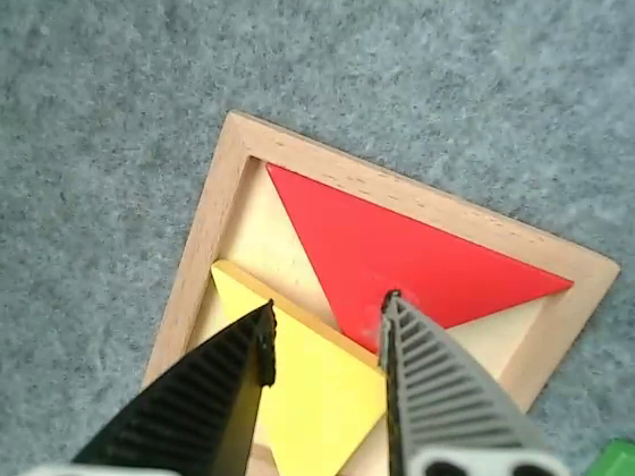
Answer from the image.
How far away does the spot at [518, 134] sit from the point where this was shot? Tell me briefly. About 148 millimeters from the camera.
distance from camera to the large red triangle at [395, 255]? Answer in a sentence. That's 151 millimeters.
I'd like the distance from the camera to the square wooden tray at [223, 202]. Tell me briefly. Somewhere near 151 millimeters.
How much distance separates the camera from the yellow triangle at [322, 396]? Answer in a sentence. It's 161 millimeters away.
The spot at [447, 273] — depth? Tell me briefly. Approximately 152 millimeters.
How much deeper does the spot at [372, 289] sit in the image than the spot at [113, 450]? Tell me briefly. 75 millimeters behind.
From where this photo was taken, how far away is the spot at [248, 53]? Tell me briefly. 145 millimeters.
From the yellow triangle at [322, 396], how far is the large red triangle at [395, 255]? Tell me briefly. Approximately 50 millimeters.
